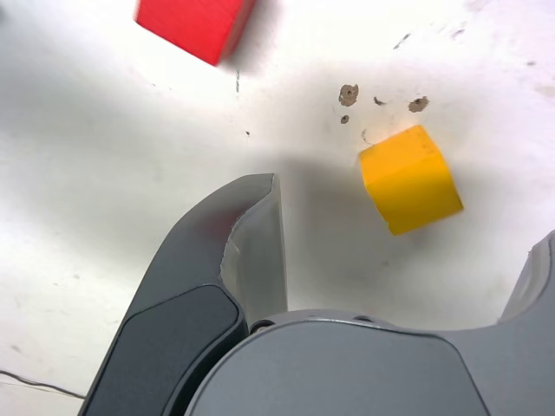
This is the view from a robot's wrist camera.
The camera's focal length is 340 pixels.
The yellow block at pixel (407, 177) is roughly 0.04 metres across.
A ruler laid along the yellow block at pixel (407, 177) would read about 0.05 metres.
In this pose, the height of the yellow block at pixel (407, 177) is 0.04 metres.
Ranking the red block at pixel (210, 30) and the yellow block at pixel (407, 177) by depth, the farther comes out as the yellow block.
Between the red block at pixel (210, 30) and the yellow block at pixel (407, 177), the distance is 0.12 metres.
